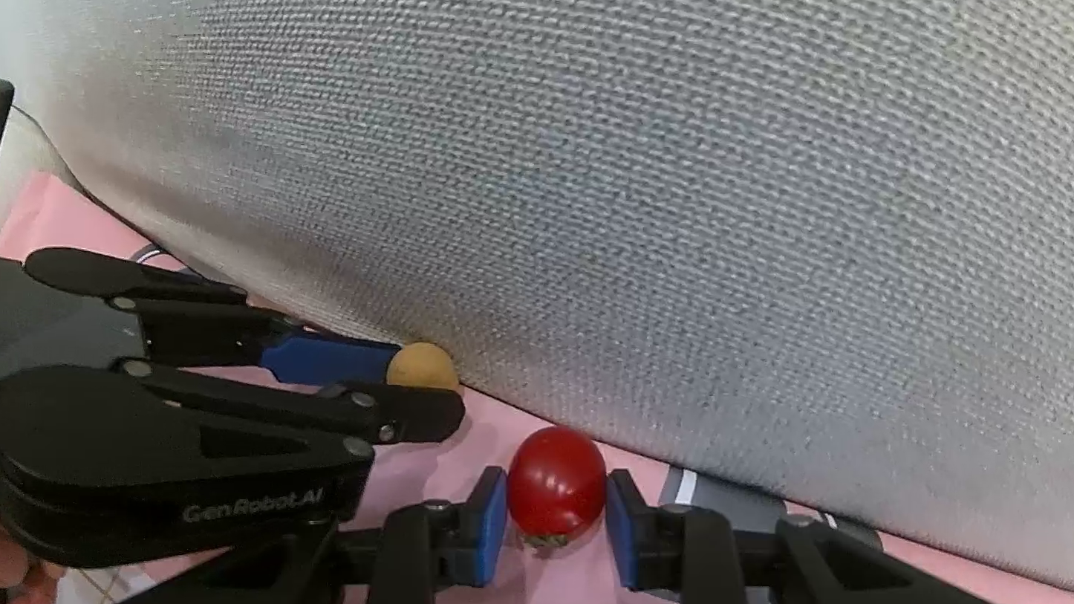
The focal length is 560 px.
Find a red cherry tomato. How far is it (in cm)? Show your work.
Position in the image: (556, 472)
Opposite edges: (556, 426), (556, 538)
Size in pixels = 538 - 426 = 112 px
Real size ≈ 2.7 cm
Distance from the camera = focal length * real size / size in pixels = 560 * 2.7 / 112 = 13.5 cm
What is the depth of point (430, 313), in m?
0.18
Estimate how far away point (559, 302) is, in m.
0.15
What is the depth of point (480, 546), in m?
0.09
